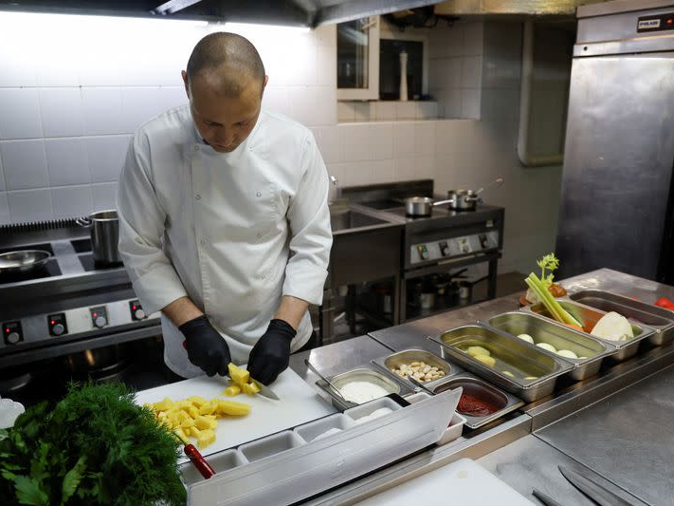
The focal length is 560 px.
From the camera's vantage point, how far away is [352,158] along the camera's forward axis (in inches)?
143

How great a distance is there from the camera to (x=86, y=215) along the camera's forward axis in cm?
284

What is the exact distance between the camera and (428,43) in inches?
171

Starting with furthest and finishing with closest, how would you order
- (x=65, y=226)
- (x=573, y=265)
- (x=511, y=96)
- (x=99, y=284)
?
1. (x=511, y=96)
2. (x=573, y=265)
3. (x=65, y=226)
4. (x=99, y=284)

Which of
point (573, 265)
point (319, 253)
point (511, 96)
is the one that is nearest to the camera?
point (319, 253)

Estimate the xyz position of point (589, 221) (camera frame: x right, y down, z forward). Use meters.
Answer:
(1.54, -0.19, 3.39)

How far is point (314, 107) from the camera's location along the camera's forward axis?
11.2 ft

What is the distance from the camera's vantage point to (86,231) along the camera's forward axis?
9.35 ft

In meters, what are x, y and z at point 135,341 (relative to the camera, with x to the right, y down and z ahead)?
(-0.93, 0.40, 2.56)

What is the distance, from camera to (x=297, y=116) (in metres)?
3.35

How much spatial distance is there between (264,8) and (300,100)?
0.63 meters

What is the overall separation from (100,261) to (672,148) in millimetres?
2882

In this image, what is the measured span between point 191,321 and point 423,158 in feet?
9.01

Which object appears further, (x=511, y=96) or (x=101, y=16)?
(x=511, y=96)

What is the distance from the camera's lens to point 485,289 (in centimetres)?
426

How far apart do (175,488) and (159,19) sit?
2.55 m

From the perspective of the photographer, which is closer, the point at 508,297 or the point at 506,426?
the point at 506,426

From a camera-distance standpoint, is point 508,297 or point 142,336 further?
point 142,336

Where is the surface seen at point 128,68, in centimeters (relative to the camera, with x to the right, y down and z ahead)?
(-105, -92, 280)

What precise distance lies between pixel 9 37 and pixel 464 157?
2.97 meters

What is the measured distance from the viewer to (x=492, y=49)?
415 cm

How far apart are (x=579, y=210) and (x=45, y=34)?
3064 mm

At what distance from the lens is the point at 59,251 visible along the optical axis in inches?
103
